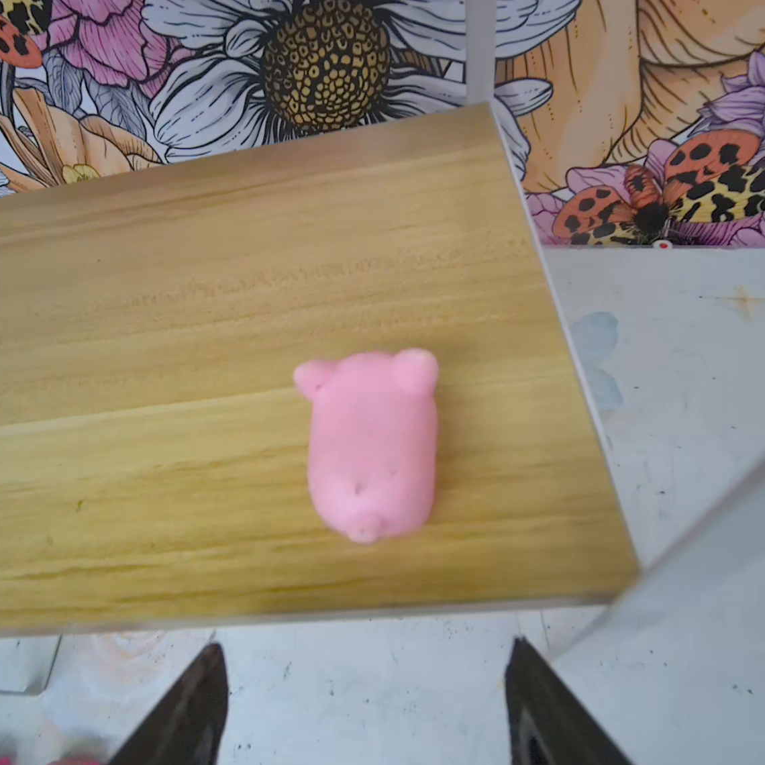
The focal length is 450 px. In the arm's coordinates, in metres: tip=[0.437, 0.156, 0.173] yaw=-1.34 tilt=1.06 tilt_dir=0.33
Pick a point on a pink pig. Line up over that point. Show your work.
Pink pig: pixel (372, 451)
Going straight down, the gripper lands at: (418, 703)
Gap right in the picture ≈ 0.007 m (measured in the arm's xy plane; from this camera angle, the point appears left of the landing spot)
Gap up in the picture ≈ 0.034 m
Picture right, in the arm's axes = (cos(yaw), sin(yaw)) = (cos(-1.34), sin(-1.34)) = (0.229, -0.973)
Picture up, in the arm's axes = (-sin(yaw), cos(yaw)) = (0.973, 0.229)
Move = gap right · picture right + gap up · picture up = 0.007 · (0.229, -0.973) + 0.034 · (0.973, 0.229) = (0.035, 0.001) m
Goal = tip + move = (0.437, 0.156) + (0.035, 0.001) = (0.472, 0.157) m
Length of the move = √(0.035² + 0.001²) = 0.035 m
Lined up to begin with (within 0.02 m)? 0.035 ≥ 0.02, so no
